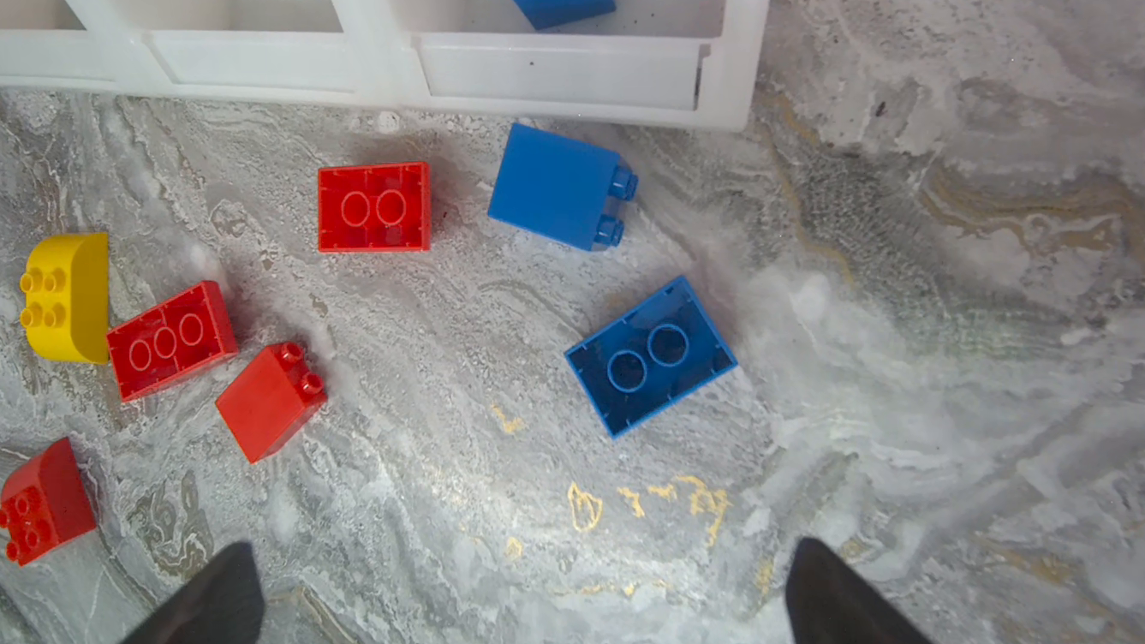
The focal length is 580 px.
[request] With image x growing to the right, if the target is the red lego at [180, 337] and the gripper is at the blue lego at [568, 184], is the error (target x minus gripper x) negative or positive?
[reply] Negative
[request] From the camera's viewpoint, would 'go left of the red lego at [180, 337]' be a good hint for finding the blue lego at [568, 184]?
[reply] No
